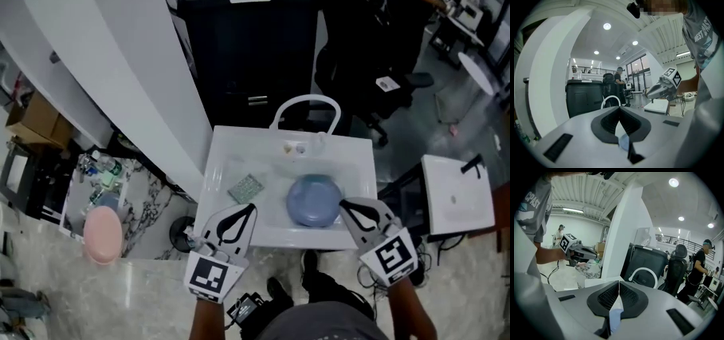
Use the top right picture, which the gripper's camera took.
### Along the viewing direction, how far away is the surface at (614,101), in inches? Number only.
35.5

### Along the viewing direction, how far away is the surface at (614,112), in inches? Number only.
3.5

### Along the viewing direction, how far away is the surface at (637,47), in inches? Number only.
164.9

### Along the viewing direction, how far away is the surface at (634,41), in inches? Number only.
135.0

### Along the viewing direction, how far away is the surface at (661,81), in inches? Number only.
8.8

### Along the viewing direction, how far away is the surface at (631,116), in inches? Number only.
2.7

